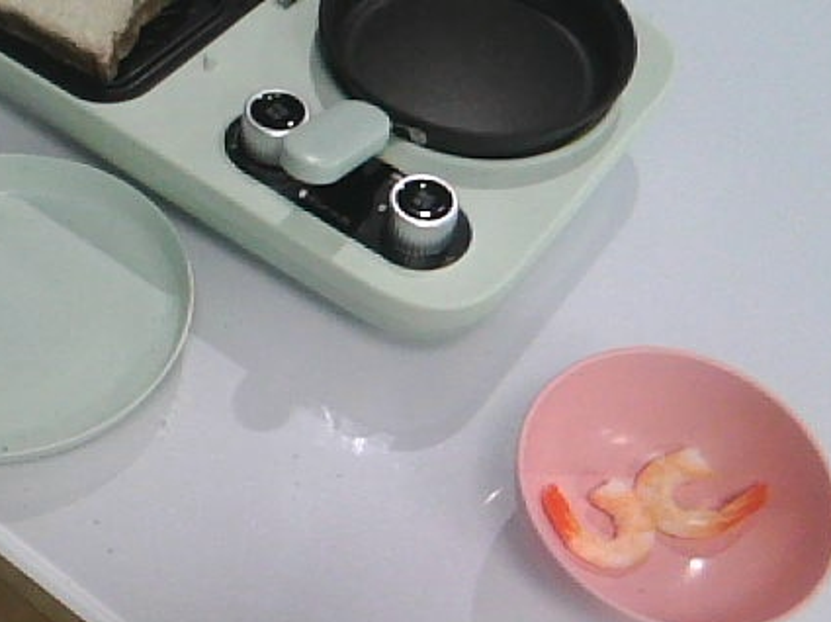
[request] Find the true width of the pink bowl. (in centimeters) Tell me briefly.
[reply] Approximately 13.1 centimetres.
[request] In this picture, how far from the camera is the bread? (in centimeters) Tell me briefly.
[reply] Estimated at 47.8 centimetres.
